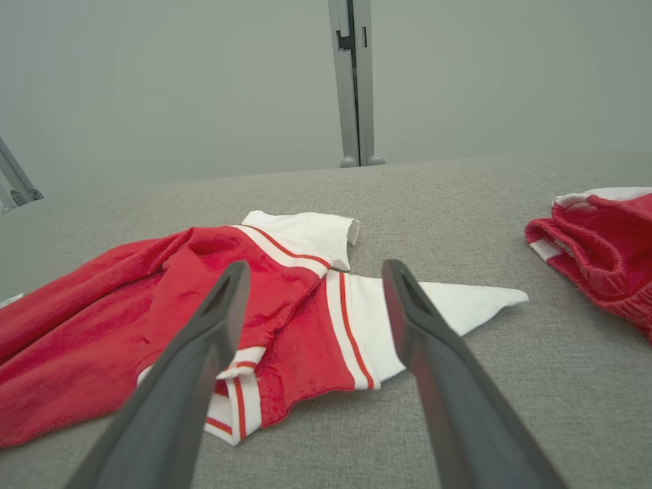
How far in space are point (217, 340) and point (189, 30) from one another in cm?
80.6

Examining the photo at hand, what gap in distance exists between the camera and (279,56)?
69.5 cm

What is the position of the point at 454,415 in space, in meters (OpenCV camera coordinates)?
(0.024, 0.033, 0.066)

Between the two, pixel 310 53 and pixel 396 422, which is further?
pixel 310 53

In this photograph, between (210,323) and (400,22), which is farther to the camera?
(400,22)

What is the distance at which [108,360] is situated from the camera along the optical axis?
21.3 cm

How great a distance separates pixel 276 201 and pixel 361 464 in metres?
0.289

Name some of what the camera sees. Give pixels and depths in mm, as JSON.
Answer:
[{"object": "garment", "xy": [72, 340], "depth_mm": 235}]

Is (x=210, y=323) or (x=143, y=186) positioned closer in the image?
(x=210, y=323)

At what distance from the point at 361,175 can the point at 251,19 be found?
1.534 feet

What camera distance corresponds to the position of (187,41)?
68.9 centimetres

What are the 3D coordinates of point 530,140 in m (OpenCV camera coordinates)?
(0.437, -0.222, 0.741)

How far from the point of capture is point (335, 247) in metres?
0.272

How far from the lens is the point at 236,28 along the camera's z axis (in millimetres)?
669

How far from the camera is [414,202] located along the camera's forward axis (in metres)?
0.360

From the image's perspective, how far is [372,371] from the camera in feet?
0.654

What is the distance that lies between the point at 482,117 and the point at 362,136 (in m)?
0.253

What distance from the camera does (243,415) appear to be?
0.621 feet
